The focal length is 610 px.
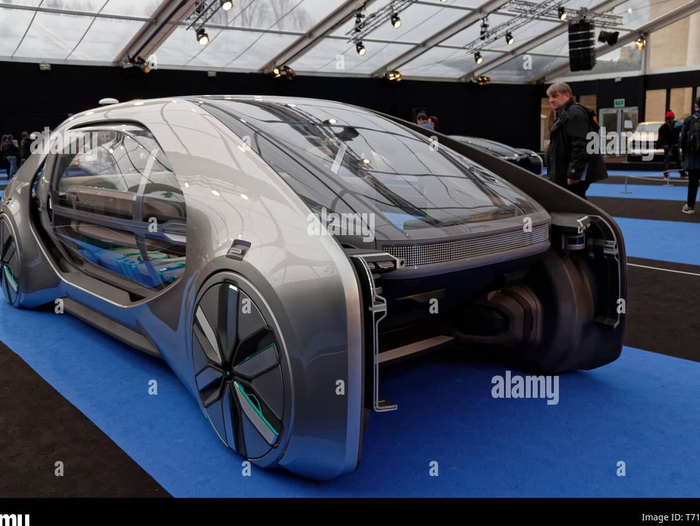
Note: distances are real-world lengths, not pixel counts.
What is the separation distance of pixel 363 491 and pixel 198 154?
4.20 feet

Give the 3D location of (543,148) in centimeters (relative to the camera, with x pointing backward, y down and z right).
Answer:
(-2771, -518, 877)

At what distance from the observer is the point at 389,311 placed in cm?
219

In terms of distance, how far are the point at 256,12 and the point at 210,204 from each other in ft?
50.0

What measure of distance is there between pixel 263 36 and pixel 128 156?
1613 cm

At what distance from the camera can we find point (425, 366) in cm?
287

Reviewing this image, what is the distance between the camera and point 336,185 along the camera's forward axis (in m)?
2.01

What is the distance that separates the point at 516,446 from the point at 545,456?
102 mm

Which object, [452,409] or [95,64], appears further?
[95,64]

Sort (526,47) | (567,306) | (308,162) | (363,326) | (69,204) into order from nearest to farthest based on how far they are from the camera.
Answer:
(363,326) < (308,162) < (567,306) < (69,204) < (526,47)

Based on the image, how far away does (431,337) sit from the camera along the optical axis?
2.43 metres

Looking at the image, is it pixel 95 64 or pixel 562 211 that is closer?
pixel 562 211

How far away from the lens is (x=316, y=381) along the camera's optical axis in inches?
65.6

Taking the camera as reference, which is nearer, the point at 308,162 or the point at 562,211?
the point at 308,162

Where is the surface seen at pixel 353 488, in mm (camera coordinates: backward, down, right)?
(-1875, 688, 11)

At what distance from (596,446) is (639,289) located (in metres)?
2.37

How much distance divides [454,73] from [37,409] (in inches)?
938

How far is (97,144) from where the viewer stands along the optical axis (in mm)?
3045

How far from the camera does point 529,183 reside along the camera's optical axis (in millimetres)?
2646

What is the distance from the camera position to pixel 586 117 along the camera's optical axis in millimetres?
5139

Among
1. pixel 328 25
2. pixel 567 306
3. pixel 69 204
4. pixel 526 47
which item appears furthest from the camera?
pixel 526 47

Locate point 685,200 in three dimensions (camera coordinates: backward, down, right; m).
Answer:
(-9.91, -1.01, 5.41)

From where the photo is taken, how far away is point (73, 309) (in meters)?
3.18
